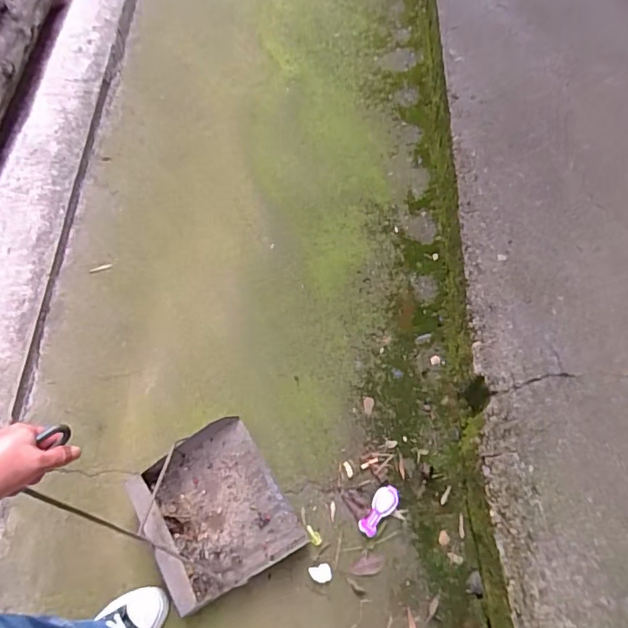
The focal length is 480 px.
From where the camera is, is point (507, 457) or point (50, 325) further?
point (50, 325)

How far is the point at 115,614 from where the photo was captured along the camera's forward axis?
915 mm

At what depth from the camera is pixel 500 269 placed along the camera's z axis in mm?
1063

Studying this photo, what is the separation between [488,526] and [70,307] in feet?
3.899

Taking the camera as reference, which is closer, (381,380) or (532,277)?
(532,277)

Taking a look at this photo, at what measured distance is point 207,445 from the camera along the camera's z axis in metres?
1.103

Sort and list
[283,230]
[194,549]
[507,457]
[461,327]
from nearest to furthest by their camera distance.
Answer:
[507,457] < [194,549] < [461,327] < [283,230]

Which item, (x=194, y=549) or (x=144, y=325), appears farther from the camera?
(x=144, y=325)

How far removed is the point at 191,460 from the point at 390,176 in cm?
108.1

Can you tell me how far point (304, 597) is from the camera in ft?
3.153

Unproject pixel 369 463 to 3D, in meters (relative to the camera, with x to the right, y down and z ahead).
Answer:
(0.125, 0.335, 1.080)

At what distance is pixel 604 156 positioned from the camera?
1.165 metres

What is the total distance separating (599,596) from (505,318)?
507mm

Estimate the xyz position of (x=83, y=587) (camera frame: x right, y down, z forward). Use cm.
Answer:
(-48.0, 56.9, 100.6)

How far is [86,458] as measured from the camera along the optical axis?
1.135 m

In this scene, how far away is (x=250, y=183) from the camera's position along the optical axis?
1.622 meters

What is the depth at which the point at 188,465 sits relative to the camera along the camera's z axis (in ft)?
3.562

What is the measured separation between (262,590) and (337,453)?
315 millimetres

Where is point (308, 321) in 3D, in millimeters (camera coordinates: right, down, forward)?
(-14, 19, 1304)

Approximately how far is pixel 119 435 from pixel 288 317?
51.3 centimetres

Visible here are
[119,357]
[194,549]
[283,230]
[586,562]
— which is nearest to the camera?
[586,562]

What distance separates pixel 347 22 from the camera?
223.0cm

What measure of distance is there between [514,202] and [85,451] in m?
1.175
